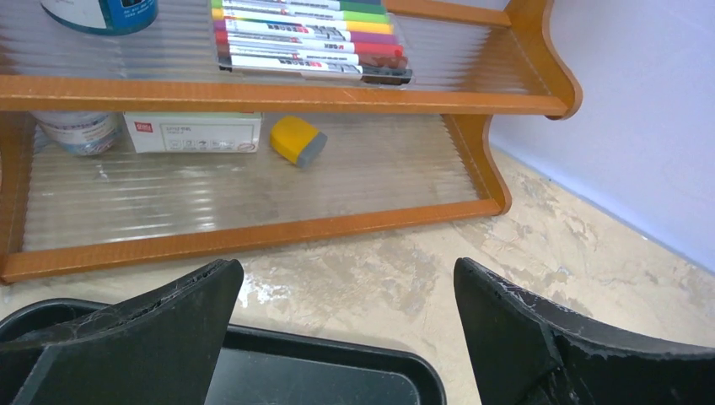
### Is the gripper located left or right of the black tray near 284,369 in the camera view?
Right

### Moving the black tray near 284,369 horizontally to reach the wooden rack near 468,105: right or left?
Right

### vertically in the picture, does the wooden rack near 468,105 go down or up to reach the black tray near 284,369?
Down

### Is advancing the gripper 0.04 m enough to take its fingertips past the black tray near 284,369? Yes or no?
Yes

